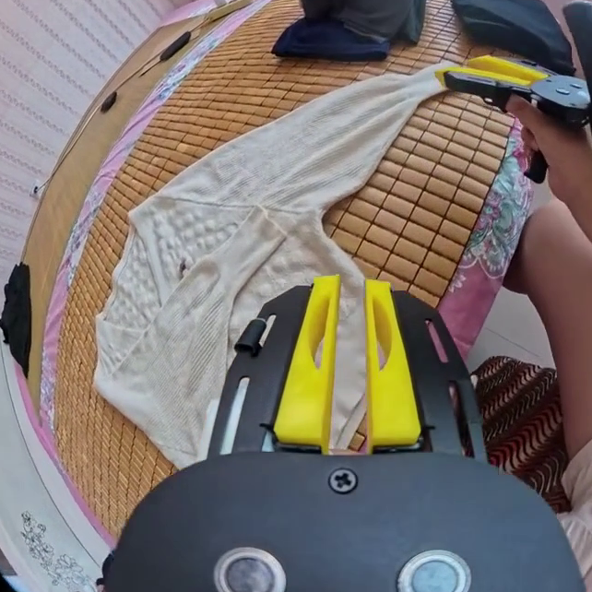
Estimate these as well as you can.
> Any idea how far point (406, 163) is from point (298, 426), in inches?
Point (406, 163) and point (298, 426) sit about 13 in from each other.
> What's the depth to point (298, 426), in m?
From where the picture was taken, point (298, 426) is about 0.07 m away.
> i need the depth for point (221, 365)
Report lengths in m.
Point (221, 365) sits 0.35 m from the camera.
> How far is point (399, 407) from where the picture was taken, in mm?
Point (399, 407) sits 65 mm from the camera.
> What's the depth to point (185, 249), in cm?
The camera is separated from point (185, 249) by 42 cm.
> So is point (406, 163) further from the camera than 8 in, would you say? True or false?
True
